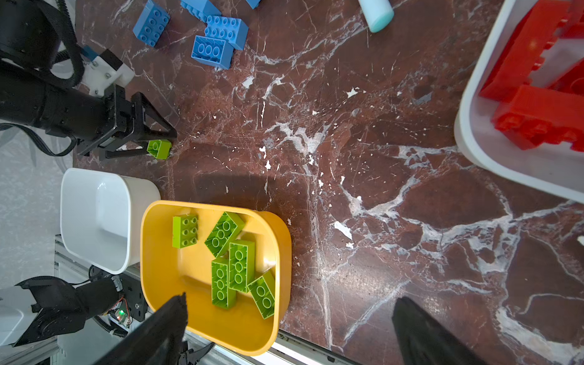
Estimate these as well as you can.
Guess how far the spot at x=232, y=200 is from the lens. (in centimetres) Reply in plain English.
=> The distance from the camera to the spot at x=232, y=200 is 33.5 cm.
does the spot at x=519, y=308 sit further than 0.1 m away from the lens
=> yep
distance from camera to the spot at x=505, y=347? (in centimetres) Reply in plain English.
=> The spot at x=505, y=347 appears at a camera distance of 20.7 cm.
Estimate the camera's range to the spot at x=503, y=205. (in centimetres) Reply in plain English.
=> The z-distance from the camera to the spot at x=503, y=205 is 20.7 cm.
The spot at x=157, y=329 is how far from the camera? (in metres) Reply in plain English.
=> From the viewpoint of this photo, the spot at x=157, y=329 is 0.072 m away.
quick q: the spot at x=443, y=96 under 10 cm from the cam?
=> nope
